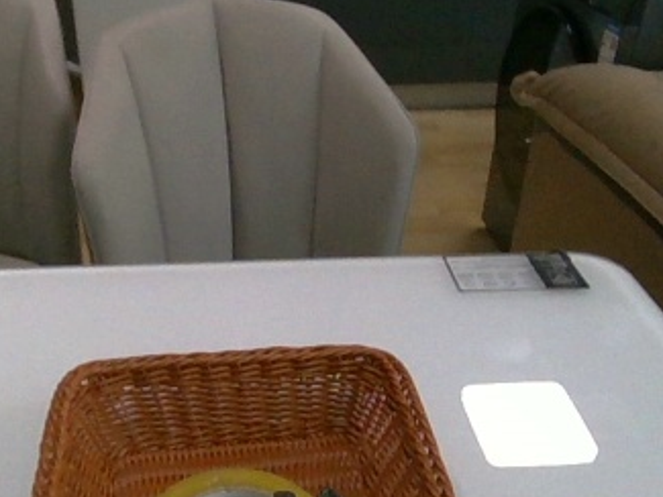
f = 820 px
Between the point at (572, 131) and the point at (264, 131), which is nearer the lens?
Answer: The point at (264, 131).
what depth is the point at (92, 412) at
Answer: 545 millimeters.
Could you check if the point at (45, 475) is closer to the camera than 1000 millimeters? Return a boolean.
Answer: True
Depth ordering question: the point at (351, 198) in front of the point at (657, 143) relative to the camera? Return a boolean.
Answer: True
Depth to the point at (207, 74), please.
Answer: 1151 millimeters.
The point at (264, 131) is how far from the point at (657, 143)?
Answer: 650 millimeters.
